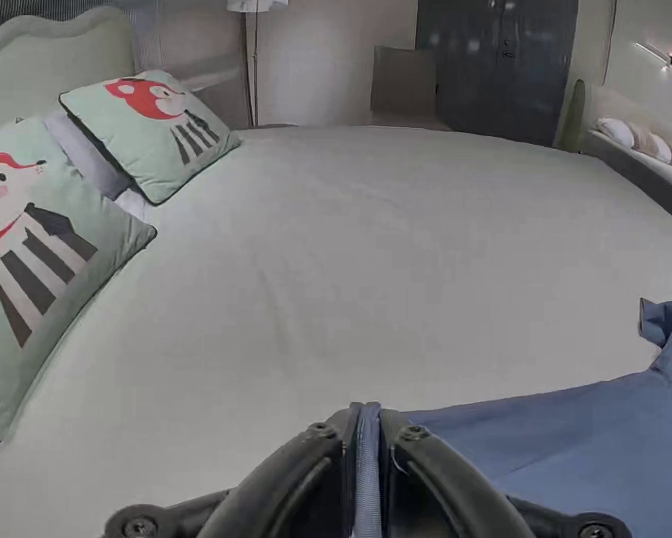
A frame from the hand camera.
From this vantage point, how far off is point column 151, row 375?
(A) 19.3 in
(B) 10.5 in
B
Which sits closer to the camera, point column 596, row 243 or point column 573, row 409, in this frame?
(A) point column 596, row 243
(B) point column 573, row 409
B
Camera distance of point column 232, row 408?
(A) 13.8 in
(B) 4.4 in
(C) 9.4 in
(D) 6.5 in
C
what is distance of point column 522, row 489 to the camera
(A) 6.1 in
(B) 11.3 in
A
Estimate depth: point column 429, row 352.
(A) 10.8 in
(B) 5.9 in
A
